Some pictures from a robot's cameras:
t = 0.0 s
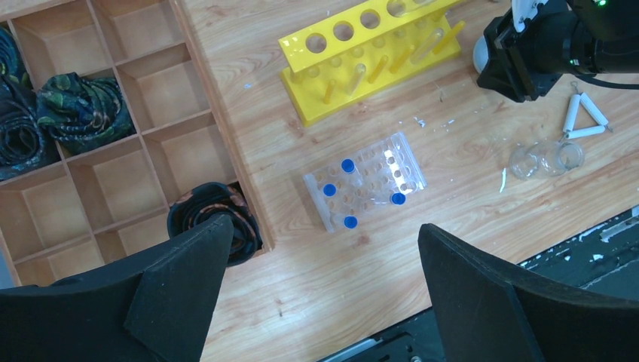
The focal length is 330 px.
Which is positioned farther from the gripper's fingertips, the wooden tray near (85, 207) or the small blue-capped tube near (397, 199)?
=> wooden tray
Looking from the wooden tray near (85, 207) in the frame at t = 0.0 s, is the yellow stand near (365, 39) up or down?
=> up
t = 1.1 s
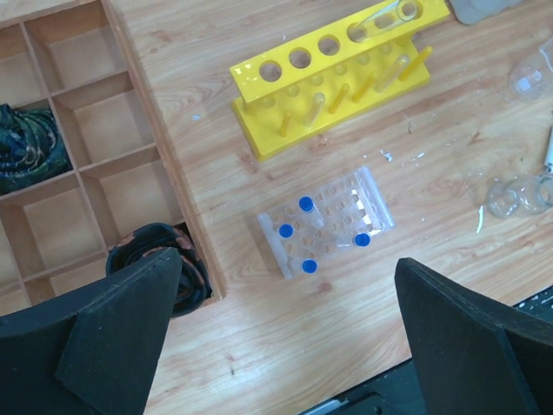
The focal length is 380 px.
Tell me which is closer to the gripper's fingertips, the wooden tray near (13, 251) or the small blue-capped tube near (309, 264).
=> small blue-capped tube
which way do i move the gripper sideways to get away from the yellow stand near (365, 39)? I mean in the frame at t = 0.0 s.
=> left
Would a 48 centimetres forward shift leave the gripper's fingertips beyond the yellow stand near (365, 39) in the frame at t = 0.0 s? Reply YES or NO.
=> YES.
